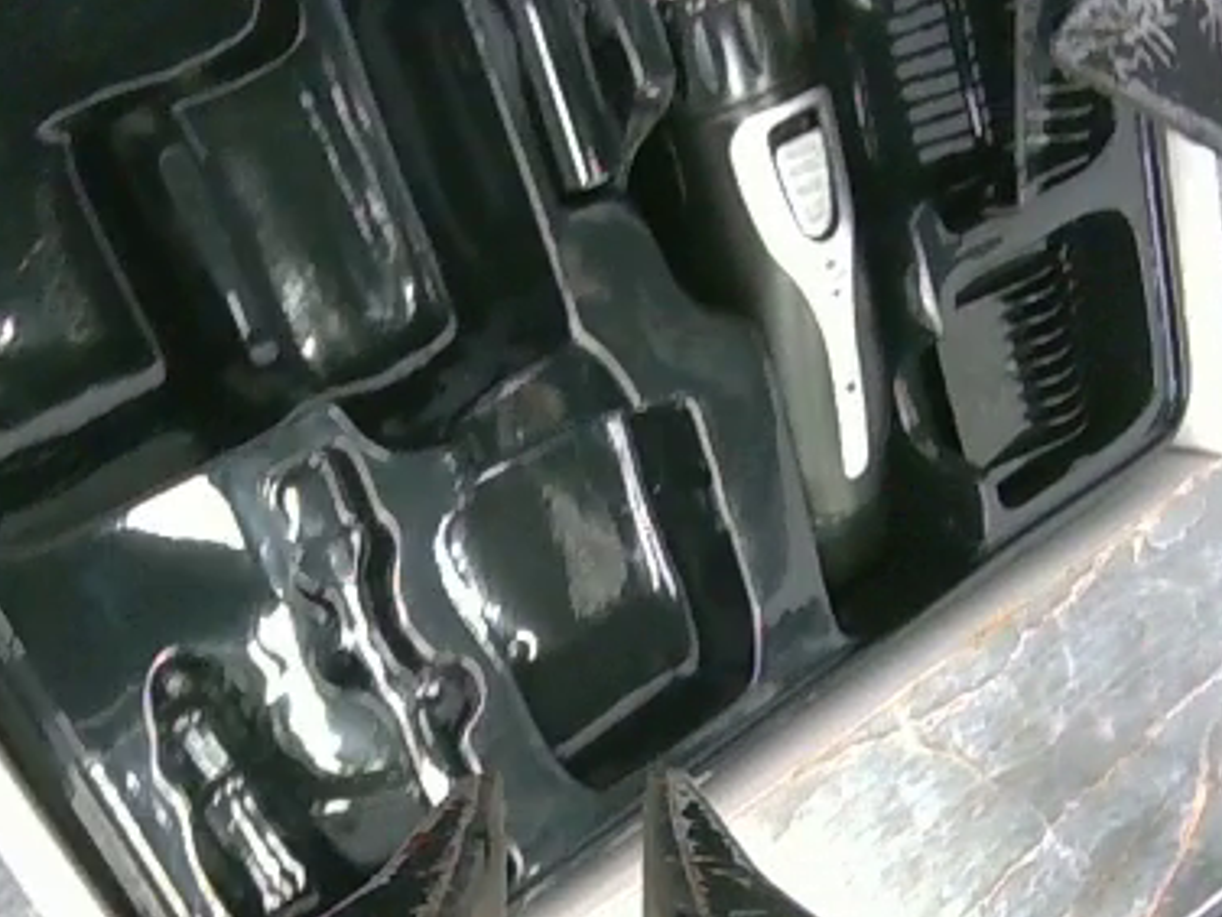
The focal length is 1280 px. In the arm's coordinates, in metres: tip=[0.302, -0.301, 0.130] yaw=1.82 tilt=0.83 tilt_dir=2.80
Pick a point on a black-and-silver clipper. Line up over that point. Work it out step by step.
Black-and-silver clipper: at (797, 219)
Spot straight below the gripper: (361, 684)
Error right in the image: about 0.087 m
Error up in the image: about 0.076 m
Image right, in the arm's axes = (cos(yaw), sin(yaw)) = (cos(1.82), sin(1.82)) = (-0.247, 0.969)
Image up, in the arm's axes = (-sin(yaw), cos(yaw)) = (-0.969, -0.247)
Move = error right * image right + error up * image up = 0.087 * (-0.247, 0.969) + 0.076 * (-0.969, -0.247) = (-0.095, 0.066) m
Goal = tip + move = (0.302, -0.301) + (-0.095, 0.066) = (0.207, -0.235) m
Distance to move = sqrt((-0.095)^2 + 0.066^2) = 0.116 m
Lined up to begin with (within 0.02 m)? 0.116 >= 0.02, so no
